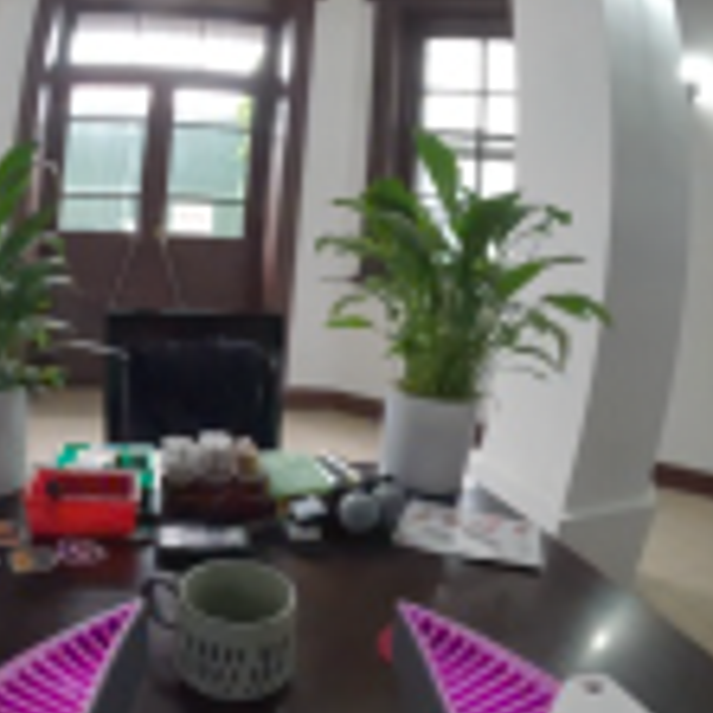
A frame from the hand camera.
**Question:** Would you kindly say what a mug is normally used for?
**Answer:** Drinking hot beverages

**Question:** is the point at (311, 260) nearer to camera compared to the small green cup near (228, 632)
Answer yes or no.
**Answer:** no

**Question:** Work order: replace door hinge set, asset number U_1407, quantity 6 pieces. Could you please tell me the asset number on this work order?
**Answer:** U_1407

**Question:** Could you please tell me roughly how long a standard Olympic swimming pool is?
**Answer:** 50 metres

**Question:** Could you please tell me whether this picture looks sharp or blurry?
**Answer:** It looks blurry.

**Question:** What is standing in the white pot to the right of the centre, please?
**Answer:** A leafy green plant

